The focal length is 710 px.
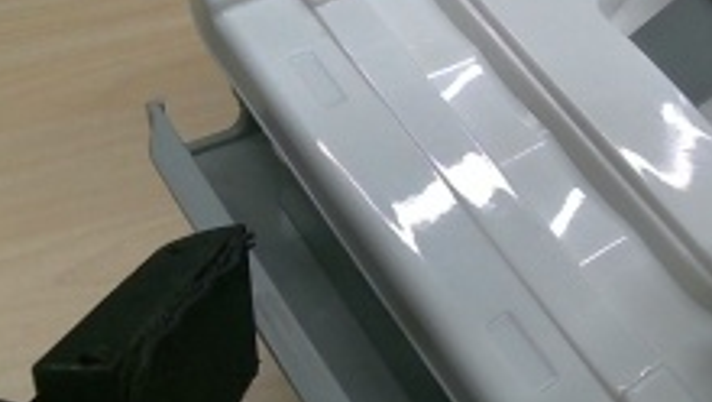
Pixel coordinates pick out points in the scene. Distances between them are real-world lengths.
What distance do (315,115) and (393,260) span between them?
0.082 ft

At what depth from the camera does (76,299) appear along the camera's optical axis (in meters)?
0.23

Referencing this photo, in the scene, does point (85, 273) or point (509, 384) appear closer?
point (509, 384)

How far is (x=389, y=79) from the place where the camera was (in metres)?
0.11

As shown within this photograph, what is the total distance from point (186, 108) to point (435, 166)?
191 millimetres

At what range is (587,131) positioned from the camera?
0.12 m

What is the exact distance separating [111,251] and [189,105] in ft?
0.21

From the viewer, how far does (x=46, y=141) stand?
265 millimetres

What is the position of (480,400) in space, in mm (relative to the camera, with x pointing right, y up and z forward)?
(16, -25, 86)

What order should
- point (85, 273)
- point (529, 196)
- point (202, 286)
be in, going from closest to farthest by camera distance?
point (202, 286) < point (529, 196) < point (85, 273)

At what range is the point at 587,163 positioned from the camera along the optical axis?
0.386ft

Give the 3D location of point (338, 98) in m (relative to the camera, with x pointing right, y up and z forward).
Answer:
(-0.002, 0.015, 0.106)

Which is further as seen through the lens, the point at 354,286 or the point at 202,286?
the point at 354,286

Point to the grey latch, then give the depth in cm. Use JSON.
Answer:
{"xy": [328, 384], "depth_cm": 10.3}

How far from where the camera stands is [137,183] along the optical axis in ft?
0.84

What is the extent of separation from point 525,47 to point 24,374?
17.9 centimetres

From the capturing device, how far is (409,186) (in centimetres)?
9.9

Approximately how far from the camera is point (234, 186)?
138mm
